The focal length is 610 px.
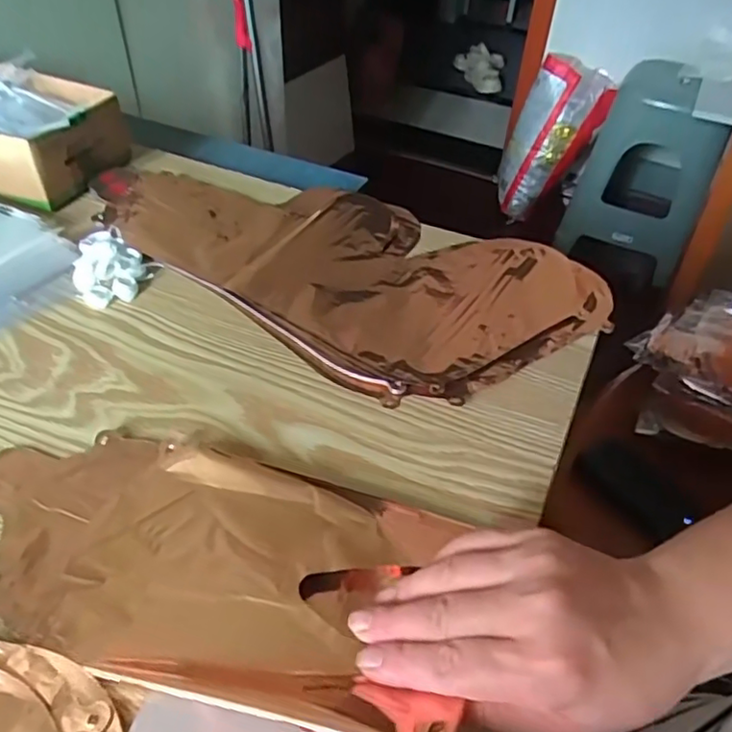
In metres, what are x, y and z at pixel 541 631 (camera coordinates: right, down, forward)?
(0.067, 0.102, 0.233)

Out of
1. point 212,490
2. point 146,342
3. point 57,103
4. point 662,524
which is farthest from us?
point 662,524

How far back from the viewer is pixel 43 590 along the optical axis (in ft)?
1.05

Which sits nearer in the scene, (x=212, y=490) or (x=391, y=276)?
(x=212, y=490)

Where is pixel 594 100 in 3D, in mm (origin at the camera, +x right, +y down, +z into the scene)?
(794, -925, 2110)

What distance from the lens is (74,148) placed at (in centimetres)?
58.7

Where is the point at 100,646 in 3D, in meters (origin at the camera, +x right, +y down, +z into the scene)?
(-0.131, 0.138, 0.299)

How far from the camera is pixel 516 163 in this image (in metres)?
2.10

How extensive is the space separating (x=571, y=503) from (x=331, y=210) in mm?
478

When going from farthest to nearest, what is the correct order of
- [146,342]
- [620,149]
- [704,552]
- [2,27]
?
[620,149]
[2,27]
[146,342]
[704,552]

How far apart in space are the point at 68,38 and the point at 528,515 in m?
1.12

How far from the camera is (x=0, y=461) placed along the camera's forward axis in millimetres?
375

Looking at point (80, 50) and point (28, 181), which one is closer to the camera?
point (28, 181)

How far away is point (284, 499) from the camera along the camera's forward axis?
35.2 centimetres

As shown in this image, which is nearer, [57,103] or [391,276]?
[391,276]

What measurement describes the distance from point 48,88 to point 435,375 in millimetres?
534

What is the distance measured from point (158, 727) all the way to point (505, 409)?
0.27m

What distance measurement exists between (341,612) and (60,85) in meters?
0.62

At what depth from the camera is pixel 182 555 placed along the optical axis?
332mm

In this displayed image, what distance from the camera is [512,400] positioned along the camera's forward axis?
426mm

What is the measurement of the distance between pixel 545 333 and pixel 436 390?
0.367 ft

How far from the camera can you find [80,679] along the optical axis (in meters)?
0.29

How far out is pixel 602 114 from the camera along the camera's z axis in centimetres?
213.3
